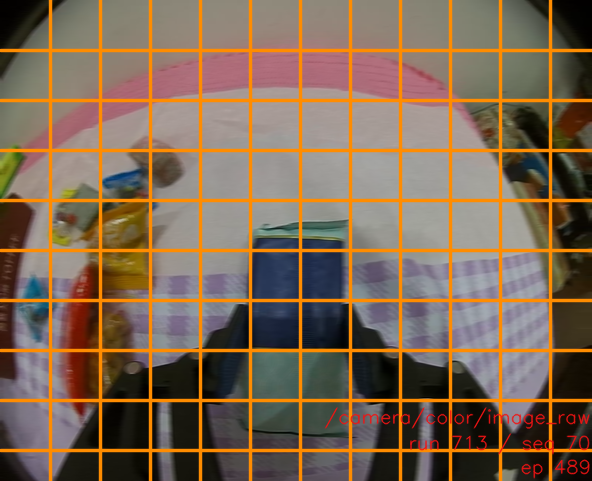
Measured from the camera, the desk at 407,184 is 7 in away.
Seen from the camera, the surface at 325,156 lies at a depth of 7 in.
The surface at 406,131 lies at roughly 8 in from the camera.
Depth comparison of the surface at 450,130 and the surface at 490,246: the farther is the surface at 450,130.
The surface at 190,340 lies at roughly 5 in from the camera.
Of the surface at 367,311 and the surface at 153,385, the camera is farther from the surface at 367,311.
